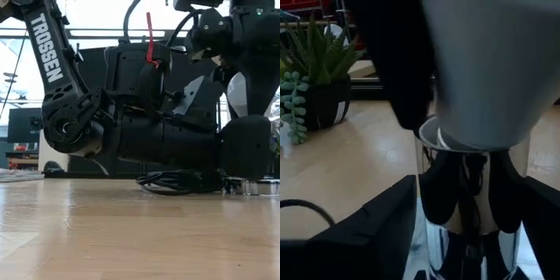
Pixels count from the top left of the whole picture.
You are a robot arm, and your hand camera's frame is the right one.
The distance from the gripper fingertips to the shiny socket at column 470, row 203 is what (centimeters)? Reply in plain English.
Straight-line range from the fingertips to the shiny socket at column 470, row 203: 3.1 cm.
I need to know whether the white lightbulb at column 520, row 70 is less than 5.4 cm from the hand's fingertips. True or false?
False.
